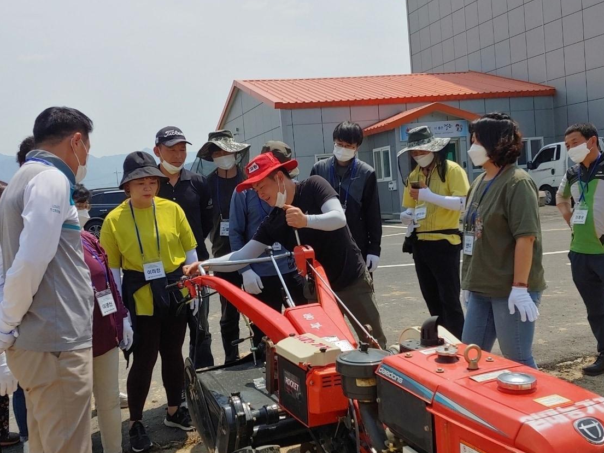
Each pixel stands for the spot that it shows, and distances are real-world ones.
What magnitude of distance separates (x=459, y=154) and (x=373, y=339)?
18.2m

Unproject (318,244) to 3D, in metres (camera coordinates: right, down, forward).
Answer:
(0.10, 0.12, 3.83)

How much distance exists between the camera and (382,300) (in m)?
7.88

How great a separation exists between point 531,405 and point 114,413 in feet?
9.18

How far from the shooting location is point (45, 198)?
2.52 meters

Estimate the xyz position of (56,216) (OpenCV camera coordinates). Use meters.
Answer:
(-1.04, -0.04, 2.55)

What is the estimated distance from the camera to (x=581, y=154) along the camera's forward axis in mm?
4773

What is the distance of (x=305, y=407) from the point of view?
98.2 inches

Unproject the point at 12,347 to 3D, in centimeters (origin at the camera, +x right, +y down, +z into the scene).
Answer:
(-127, 53, 264)

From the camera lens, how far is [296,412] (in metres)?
2.58

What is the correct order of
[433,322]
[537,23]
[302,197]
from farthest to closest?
[537,23], [302,197], [433,322]

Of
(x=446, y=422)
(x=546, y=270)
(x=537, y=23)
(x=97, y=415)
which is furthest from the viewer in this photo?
(x=537, y=23)

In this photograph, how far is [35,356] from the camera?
8.53 feet

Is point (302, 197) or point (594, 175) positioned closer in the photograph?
point (302, 197)

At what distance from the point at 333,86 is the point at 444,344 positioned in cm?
2049

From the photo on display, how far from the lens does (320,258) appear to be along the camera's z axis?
12.6ft

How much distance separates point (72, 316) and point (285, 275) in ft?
6.73

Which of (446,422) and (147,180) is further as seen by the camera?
(147,180)

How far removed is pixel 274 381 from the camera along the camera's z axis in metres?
2.91

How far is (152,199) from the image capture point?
4.23 metres

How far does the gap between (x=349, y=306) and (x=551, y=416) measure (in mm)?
2263

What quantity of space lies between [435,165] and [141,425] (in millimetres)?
3085

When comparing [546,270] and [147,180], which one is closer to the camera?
[147,180]
